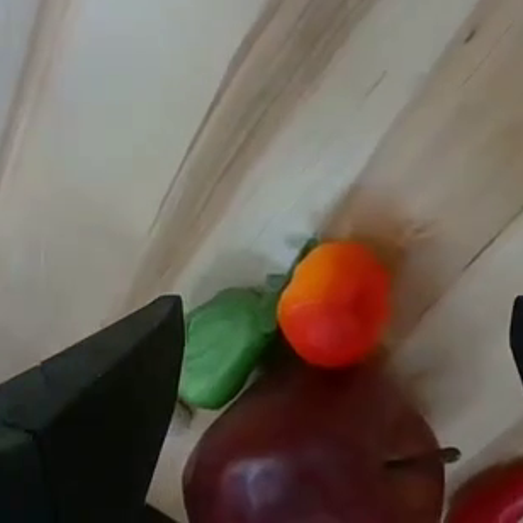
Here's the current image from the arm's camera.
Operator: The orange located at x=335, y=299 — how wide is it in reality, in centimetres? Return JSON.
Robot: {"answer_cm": 2.8}
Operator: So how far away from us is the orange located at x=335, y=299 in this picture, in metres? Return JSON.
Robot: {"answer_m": 0.139}
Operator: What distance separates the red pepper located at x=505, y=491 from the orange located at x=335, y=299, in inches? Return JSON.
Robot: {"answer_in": 3.8}
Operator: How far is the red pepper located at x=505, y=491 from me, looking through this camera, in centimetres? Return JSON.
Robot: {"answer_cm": 17.7}
